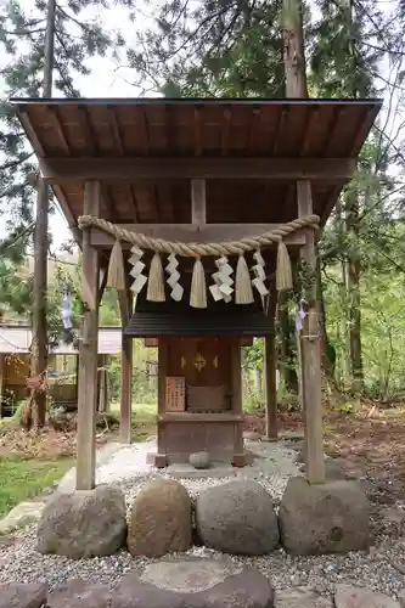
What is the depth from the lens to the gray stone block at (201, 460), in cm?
482.8
